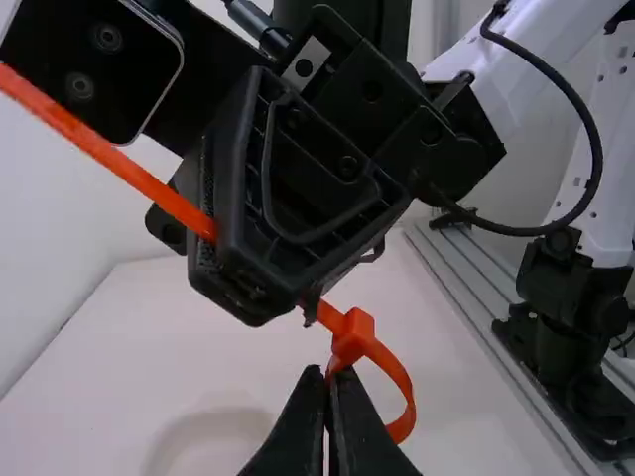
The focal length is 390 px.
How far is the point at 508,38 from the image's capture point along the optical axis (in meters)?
0.233

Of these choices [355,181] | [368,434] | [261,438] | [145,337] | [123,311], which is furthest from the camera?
[123,311]

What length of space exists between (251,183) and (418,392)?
457 mm

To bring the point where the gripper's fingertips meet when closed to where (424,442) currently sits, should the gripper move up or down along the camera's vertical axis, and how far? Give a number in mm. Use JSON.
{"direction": "down", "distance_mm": 179}

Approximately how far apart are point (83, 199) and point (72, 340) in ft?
1.075

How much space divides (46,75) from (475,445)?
17.91 inches

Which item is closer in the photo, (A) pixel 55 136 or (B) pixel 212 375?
(B) pixel 212 375

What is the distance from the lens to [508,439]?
0.402 m

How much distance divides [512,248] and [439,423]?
44.6cm

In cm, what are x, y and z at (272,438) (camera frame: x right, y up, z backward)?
(-0.8, -3.1, -6.0)

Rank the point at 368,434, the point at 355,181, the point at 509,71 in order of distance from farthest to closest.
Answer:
the point at 509,71, the point at 355,181, the point at 368,434

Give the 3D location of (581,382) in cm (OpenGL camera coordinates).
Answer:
(26.8, -14.7, -40.1)

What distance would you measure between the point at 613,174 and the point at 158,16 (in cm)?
35.2

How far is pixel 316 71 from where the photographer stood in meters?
0.132

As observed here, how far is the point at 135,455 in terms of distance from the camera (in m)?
0.425

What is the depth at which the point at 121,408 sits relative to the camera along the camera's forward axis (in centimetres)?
49.1

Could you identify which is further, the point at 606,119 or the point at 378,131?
the point at 606,119

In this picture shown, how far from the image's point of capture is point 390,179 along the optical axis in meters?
0.120

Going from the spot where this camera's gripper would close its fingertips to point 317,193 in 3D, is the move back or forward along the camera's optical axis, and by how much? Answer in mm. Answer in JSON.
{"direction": "forward", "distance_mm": 22}

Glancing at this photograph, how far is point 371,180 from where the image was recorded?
4.59 inches

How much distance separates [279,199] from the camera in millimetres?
120

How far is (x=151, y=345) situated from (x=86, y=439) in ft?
0.562

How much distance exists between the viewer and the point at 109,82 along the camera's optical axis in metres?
0.125

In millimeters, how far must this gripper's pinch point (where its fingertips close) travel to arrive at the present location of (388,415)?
393

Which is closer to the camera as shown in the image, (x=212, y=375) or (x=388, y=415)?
(x=388, y=415)

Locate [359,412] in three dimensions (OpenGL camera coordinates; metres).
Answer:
(0.006, -0.030, -0.067)

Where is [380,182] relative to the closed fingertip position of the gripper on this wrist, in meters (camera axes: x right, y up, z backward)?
(0.016, 0.052, -0.024)
